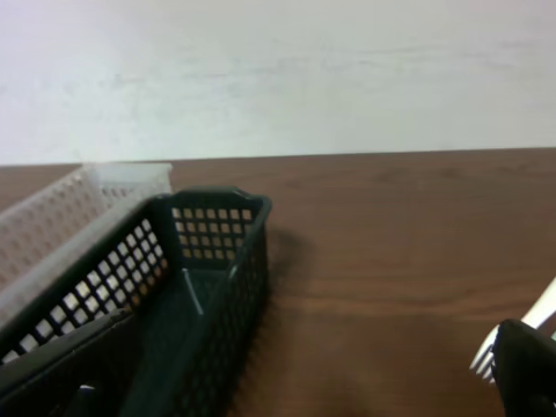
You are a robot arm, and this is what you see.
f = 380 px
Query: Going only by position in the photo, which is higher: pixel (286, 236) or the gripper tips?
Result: Pixel (286, 236)
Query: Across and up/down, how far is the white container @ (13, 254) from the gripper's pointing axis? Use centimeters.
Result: Left 29.7 cm, down 12.2 cm
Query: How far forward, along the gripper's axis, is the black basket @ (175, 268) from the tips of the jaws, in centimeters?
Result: 24.9 cm
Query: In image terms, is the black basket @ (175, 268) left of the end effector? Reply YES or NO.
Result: YES
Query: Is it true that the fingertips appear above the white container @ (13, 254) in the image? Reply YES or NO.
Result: NO
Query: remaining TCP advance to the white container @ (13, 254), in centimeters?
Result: 23.8 cm
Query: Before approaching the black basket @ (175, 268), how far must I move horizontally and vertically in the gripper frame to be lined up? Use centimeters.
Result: Left 14.4 cm, down 14.4 cm
